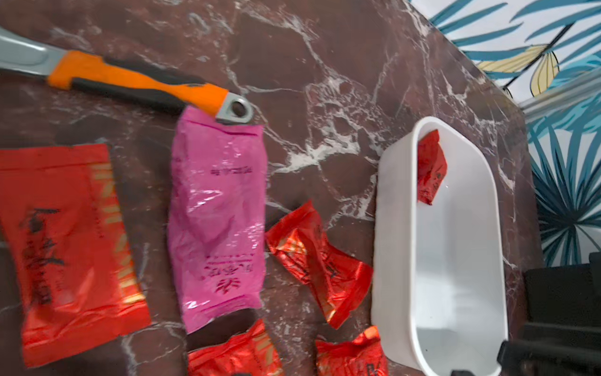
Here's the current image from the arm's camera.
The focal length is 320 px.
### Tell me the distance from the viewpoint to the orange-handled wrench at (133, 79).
roughly 23.1 cm

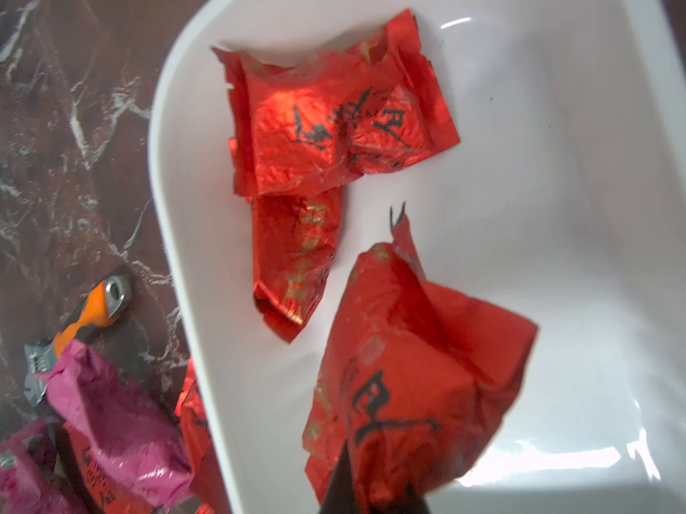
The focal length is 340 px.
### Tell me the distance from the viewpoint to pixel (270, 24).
roughly 12.8 cm

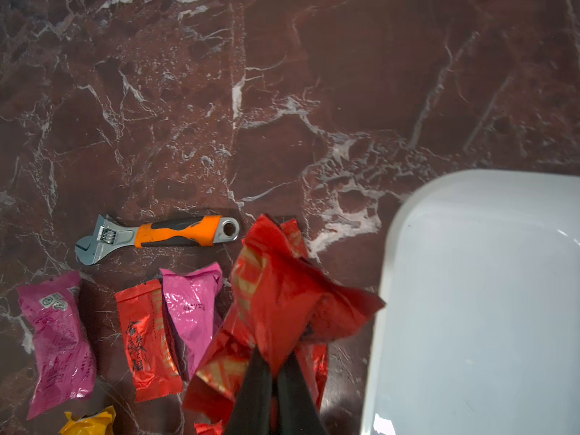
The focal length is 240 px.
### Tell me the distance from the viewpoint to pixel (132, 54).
roughly 28.2 cm

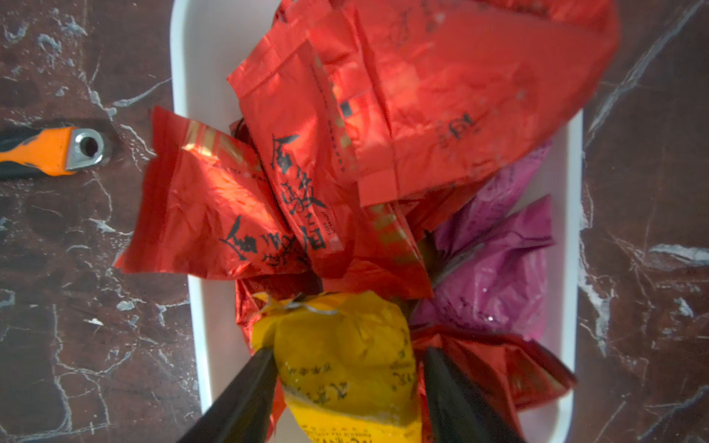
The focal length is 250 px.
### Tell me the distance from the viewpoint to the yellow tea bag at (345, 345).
roughly 8.0 cm

